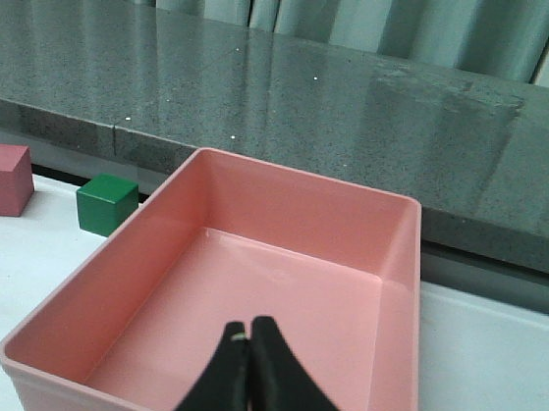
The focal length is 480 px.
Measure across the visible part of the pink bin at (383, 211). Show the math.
Actual size ~ 26.4 cm
Edges: (34, 309), (418, 309)
Size in the image = 418 - 34 = 384 px
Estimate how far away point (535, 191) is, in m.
0.55
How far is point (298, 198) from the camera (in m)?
0.51
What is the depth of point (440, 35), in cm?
90.8
